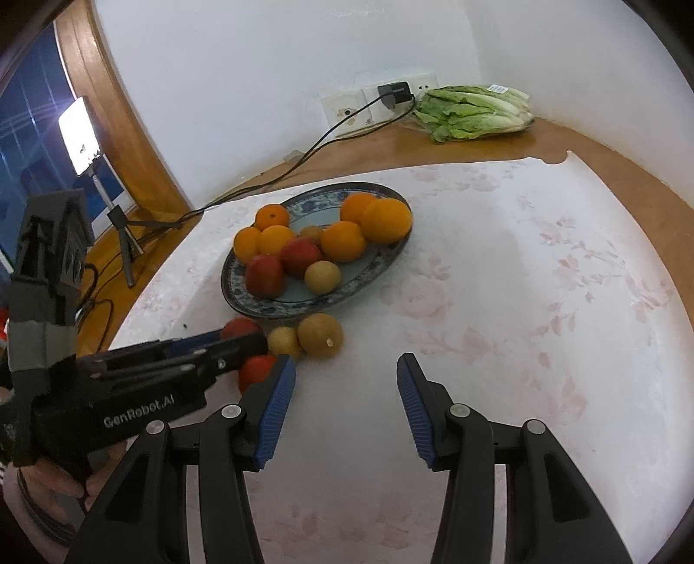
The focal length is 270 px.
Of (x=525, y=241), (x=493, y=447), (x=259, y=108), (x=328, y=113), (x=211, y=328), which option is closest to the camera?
(x=493, y=447)

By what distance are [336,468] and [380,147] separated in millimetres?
432

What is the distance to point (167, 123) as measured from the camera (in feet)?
1.146

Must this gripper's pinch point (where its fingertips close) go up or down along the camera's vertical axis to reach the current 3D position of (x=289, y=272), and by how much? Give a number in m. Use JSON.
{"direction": "up", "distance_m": 0.051}

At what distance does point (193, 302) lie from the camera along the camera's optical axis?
25.0 centimetres

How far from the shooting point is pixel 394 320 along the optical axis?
0.168 metres

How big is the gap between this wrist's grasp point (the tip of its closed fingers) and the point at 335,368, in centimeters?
3.1

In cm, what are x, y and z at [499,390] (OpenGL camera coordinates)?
(8.0, -5.2, -11.7)

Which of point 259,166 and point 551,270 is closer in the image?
point 551,270

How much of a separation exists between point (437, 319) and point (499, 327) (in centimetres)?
3.9

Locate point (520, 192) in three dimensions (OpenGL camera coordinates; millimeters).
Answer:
(171, 98, -211)

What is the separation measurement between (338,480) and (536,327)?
0.140m

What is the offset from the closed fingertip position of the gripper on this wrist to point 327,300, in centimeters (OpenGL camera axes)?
(-1.4, 3.1, -5.3)

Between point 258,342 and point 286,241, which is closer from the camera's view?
point 258,342

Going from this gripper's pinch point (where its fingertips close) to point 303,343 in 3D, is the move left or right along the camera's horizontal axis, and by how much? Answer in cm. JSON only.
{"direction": "left", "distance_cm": 2.7}

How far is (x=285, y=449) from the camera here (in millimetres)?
130

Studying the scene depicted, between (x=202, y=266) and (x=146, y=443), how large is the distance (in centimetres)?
27.9

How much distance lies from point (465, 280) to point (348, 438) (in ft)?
0.408

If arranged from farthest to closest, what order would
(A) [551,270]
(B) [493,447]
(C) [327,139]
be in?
(C) [327,139] > (A) [551,270] > (B) [493,447]

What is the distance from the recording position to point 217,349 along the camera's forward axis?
133mm

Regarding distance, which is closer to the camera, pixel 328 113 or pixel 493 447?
pixel 493 447

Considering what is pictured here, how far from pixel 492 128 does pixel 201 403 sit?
45.6 cm

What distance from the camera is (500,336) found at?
136mm

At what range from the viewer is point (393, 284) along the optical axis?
18.8cm

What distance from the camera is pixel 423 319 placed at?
0.530 ft

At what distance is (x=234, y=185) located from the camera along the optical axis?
1.603ft

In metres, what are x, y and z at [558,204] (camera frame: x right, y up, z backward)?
(0.199, 0.082, -0.183)
